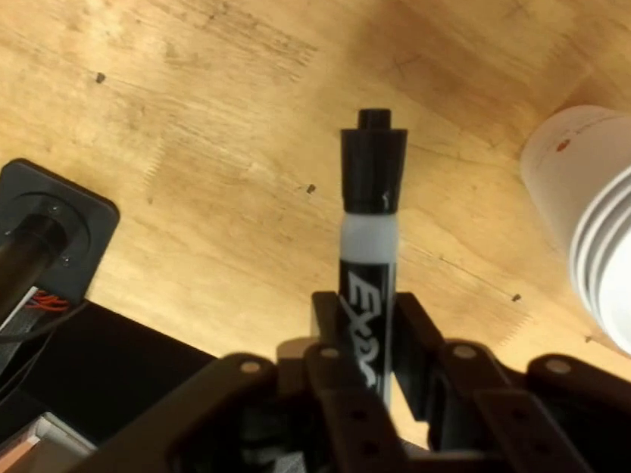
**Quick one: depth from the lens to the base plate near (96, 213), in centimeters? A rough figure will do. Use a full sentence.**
Looking through the camera, the base plate near (96, 213) is about 34 cm away.

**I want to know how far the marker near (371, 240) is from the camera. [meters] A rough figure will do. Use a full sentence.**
The marker near (371, 240) sits 0.16 m from the camera.

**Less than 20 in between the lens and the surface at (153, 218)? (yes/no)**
Yes.

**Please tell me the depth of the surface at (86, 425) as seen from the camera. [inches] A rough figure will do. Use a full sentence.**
The surface at (86, 425) is at a depth of 39 in.

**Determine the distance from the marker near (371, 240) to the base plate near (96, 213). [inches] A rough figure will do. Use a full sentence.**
The vector from the marker near (371, 240) to the base plate near (96, 213) has a length of 9 in.

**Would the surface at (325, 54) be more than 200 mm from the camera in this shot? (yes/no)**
Yes.

